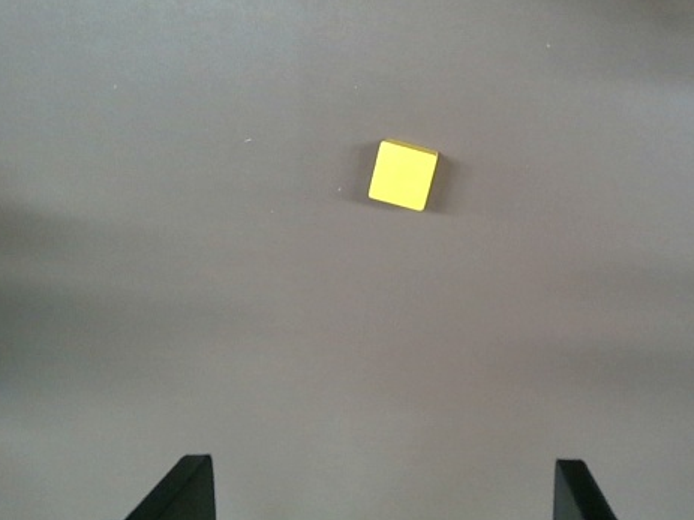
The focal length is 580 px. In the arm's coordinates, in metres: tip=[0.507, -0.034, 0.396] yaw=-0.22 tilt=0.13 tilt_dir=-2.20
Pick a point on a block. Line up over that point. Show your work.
Block: pixel (402, 176)
Where the gripper would land: (434, 227)
Offset right in the image ≈ -0.026 m
Offset up in the image ≈ 0.053 m
Image right, in the arm's axes = (cos(yaw), sin(yaw)) = (cos(-0.22), sin(-0.22)) = (0.976, -0.218)
Image up, in the arm's axes = (-sin(yaw), cos(yaw)) = (0.218, 0.976)
Move = offset right · image right + offset up · image up = -0.026 · (0.976, -0.218) + 0.053 · (0.218, 0.976) = (-0.014, 0.057) m
New position = tip + move = (0.507, -0.034) + (-0.014, 0.057) = (0.493, 0.023) m
Distance to move = √((-0.014)² + 0.057²) = 0.059 m
Lined up already (within 0.02 m)? 0.059 ≥ 0.02, so no
